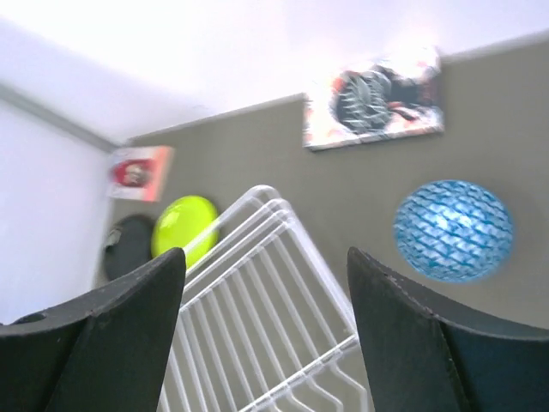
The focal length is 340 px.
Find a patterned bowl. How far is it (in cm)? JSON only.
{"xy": [452, 227], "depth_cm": 34.8}
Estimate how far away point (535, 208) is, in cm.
38.9
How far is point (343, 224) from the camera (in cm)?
49.9
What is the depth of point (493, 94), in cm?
45.0
